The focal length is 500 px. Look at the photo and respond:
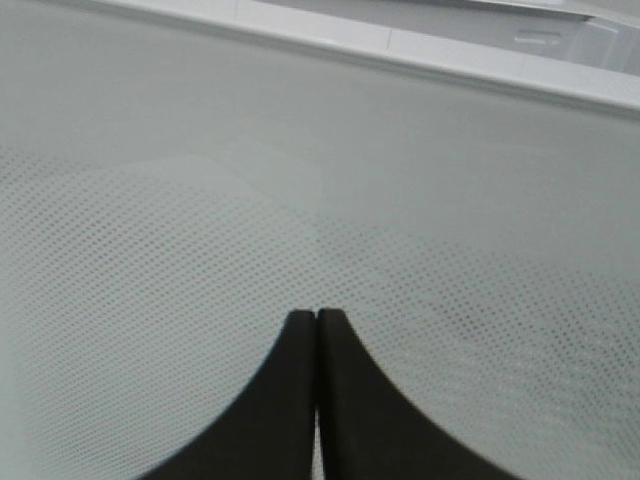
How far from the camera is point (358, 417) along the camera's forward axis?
75 mm

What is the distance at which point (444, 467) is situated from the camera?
6.2cm

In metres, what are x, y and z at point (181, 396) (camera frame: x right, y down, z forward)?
(-0.061, 0.069, 0.227)

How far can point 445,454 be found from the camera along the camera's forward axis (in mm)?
65

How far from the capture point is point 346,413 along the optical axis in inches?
3.01

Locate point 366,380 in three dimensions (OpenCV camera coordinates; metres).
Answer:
(0.008, 0.023, 0.087)

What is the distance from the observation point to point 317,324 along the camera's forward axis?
10.9 cm

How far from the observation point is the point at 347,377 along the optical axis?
0.286 ft

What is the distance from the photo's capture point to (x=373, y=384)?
0.280 feet

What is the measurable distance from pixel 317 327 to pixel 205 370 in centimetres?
13.0

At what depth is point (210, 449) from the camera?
2.62 inches

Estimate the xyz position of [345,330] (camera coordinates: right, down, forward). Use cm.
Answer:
(0.5, 1.9, 10.5)

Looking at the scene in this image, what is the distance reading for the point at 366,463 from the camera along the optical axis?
0.207ft

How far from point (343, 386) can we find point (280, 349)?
1.7cm
